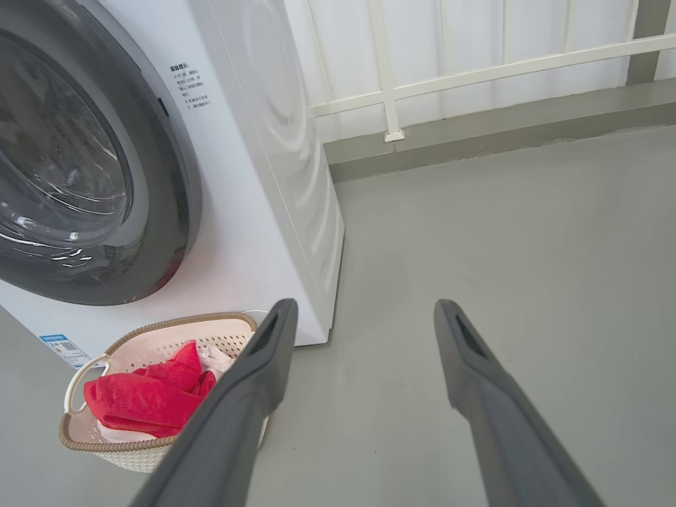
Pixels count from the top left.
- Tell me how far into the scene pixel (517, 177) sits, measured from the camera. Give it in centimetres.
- Roughly 95.3 centimetres from the viewpoint.
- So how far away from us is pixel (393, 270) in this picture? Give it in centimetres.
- It's 77.8 centimetres away.
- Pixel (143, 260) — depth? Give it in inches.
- Pixel (143, 260) sits about 19.7 inches away.
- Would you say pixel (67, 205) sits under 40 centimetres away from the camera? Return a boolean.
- False
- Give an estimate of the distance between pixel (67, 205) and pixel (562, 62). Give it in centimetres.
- Roughly 133.9 centimetres in a straight line.
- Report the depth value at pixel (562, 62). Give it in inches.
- Looks like 41.0 inches.
